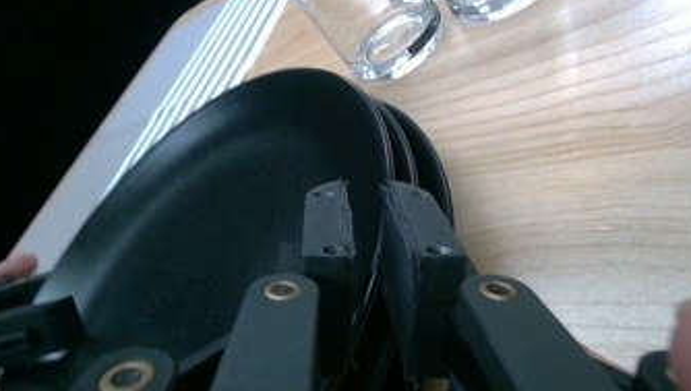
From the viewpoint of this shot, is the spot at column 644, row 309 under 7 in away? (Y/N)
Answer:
Y
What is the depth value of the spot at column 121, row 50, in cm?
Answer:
133.6 cm
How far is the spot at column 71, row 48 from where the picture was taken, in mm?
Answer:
1215 mm
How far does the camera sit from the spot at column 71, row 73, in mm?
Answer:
1207 mm
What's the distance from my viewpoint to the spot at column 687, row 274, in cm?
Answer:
11.6 cm
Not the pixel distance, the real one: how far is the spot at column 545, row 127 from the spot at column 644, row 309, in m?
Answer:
0.074 m
